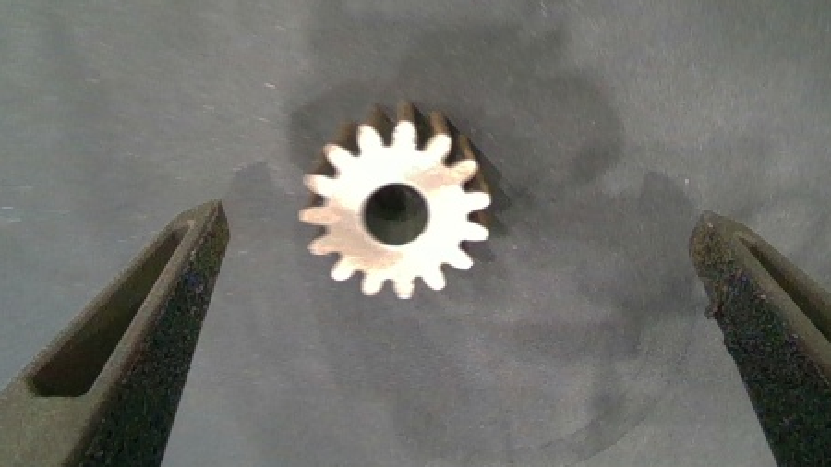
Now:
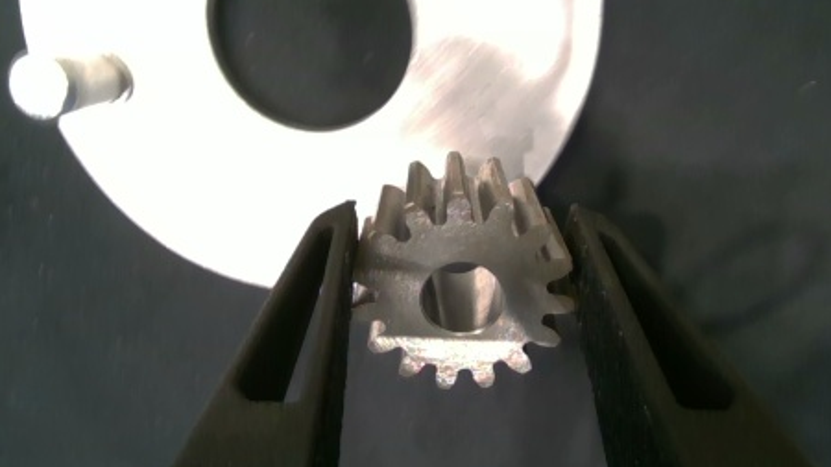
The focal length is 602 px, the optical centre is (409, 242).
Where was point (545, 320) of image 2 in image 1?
on the gripper
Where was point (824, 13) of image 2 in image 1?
out of view
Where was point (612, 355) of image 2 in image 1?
on the gripper
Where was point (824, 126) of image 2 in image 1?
out of view
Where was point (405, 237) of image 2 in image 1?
moved
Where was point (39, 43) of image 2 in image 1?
out of view
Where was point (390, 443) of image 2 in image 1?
[556, 151]
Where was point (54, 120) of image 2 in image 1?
out of view
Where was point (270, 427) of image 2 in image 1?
on the gripper
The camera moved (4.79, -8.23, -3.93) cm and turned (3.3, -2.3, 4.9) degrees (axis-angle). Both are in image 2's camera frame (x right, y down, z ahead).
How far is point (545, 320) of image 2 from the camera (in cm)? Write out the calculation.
Match in image 1: it moves with the camera, so can't triangulate
Depth ≈ 11.7 cm
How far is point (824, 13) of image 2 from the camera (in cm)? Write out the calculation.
Match in image 1: out of view, so can't triangulate
Depth ≈ 14.7 cm
